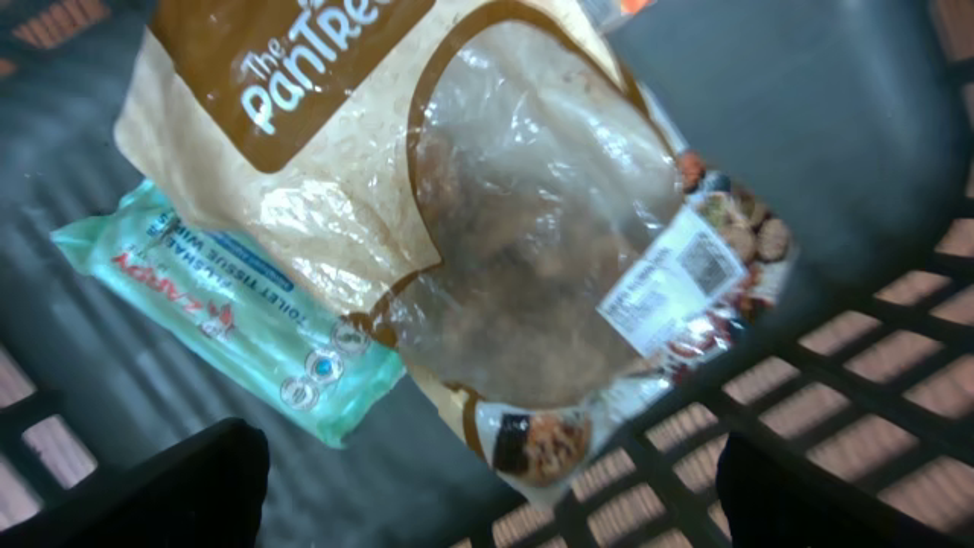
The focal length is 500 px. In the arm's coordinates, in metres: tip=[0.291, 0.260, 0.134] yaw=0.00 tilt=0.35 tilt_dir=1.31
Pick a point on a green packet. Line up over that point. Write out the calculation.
Green packet: at (198, 276)
Where the gripper would land: (466, 354)
Gap right in the picture ~ -0.094 m
Gap up in the picture ~ 0.022 m
Picture right, in the arm's axes = (cos(yaw), sin(yaw)) = (cos(0.00), sin(0.00)) = (1.000, 0.000)
Picture up, in the arm's axes = (-sin(yaw), cos(yaw)) = (0.000, 1.000)
Move = gap right * picture right + gap up * picture up = -0.094 * (1.000, 0.000) + 0.022 * (0.000, 1.000) = (-0.094, 0.022) m
Target = tip + move = (0.291, 0.260) + (-0.094, 0.022) = (0.197, 0.282) m
Distance to move = sqrt((-0.094)**2 + 0.022**2) = 0.097 m
Already lined up (within 0.02 m)? 0.097 >= 0.02, so no
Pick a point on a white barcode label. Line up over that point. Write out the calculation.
White barcode label: at (688, 268)
Where the gripper would land: (466, 354)
Gap right in the picture ~ 0.077 m
Gap up in the picture ~ 0.027 m
Picture right, in the arm's axes = (cos(yaw), sin(yaw)) = (cos(0.00), sin(0.00)) = (1.000, 0.000)
Picture up, in the arm's axes = (-sin(yaw), cos(yaw)) = (0.000, 1.000)
Move = gap right * picture right + gap up * picture up = 0.077 * (1.000, 0.000) + 0.027 * (0.000, 1.000) = (0.077, 0.027) m
Target = tip + move = (0.291, 0.260) + (0.077, 0.027) = (0.368, 0.287) m
Distance to move = sqrt(0.077**2 + 0.027**2) = 0.082 m
Already lined up (within 0.02 m)? 0.082 >= 0.02, so no
